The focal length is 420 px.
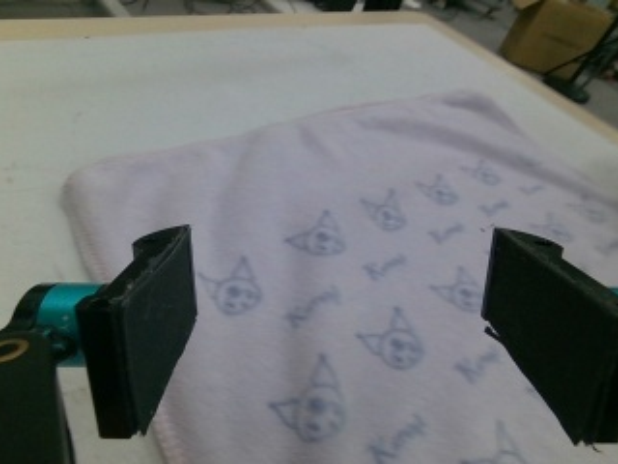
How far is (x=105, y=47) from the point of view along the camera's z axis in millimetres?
293

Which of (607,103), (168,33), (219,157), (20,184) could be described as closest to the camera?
(20,184)

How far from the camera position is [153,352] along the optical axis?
3.02 inches

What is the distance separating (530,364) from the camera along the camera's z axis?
0.278 feet

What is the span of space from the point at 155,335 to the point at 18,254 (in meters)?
0.129

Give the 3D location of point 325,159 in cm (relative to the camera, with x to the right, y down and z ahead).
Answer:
(1.0, -4.6, 26.9)

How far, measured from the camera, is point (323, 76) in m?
0.347

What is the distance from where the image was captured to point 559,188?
32.0cm

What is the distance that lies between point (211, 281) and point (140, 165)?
0.084 m

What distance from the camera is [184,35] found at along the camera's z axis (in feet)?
1.102

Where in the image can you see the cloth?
(354, 240)

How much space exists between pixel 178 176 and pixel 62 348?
0.163 metres

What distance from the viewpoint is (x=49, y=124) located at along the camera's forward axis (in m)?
0.225

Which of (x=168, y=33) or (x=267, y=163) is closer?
(x=267, y=163)

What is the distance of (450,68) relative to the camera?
435mm

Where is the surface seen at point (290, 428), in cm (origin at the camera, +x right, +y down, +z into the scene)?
(-0.7, 7.1, 15.1)

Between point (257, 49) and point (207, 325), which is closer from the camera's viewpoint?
point (207, 325)

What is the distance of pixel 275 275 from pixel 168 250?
4.35 inches
